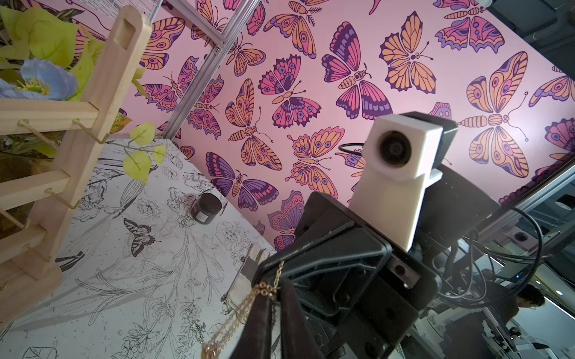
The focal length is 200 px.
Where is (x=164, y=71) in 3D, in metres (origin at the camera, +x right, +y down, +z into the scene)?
(-0.357, -0.310, 0.637)

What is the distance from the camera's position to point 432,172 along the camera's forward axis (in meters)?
0.14

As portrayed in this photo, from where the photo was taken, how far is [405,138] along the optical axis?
12.0 cm

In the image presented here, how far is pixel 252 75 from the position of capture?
727 mm

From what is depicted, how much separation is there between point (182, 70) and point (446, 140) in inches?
30.40

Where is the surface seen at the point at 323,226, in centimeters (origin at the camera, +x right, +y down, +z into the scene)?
(3.1, 3.3, 13.9)

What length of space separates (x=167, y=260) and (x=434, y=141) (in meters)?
0.51

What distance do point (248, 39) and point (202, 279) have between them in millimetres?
725

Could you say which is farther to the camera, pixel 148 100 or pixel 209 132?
pixel 209 132

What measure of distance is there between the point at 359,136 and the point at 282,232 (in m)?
0.44

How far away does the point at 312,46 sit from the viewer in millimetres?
661

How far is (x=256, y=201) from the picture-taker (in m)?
0.80

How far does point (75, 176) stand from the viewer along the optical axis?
0.759 feet

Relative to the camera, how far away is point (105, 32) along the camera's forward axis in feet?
1.46

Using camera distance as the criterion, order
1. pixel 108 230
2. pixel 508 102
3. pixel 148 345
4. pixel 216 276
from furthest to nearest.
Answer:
1. pixel 508 102
2. pixel 216 276
3. pixel 108 230
4. pixel 148 345

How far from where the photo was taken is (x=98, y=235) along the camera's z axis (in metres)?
0.38

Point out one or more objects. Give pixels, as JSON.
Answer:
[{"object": "necklace", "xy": [237, 317]}]

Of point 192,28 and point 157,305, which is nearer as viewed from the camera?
point 157,305
